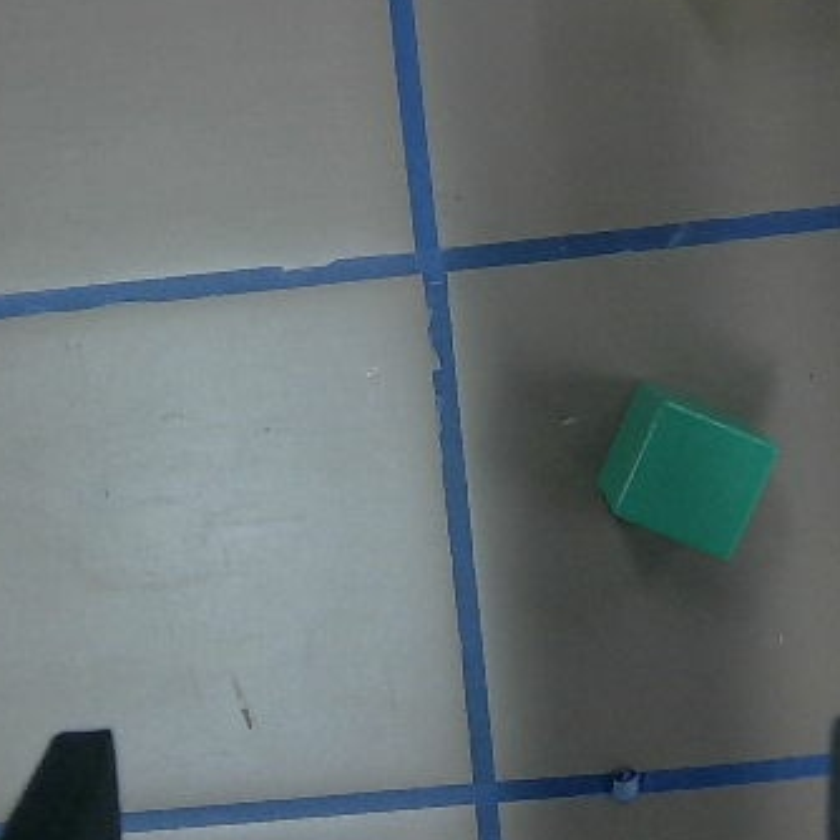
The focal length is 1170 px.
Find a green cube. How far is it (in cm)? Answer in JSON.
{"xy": [685, 474], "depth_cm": 44.7}
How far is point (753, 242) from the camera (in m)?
0.49
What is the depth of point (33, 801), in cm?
12.7
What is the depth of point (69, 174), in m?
0.49
